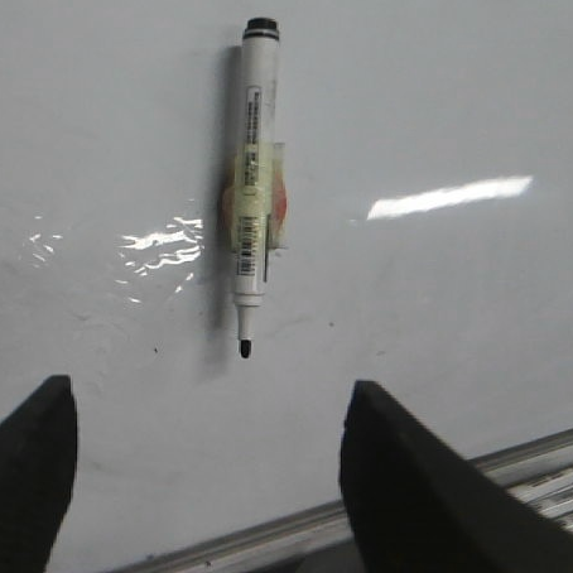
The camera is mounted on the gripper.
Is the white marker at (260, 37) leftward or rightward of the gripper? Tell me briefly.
Right, that's it.
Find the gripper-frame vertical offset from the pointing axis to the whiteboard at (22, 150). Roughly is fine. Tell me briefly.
About 2 centimetres up.
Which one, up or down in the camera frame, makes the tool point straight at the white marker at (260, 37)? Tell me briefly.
Looks like up.
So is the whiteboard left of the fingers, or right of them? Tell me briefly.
I'm going with left.
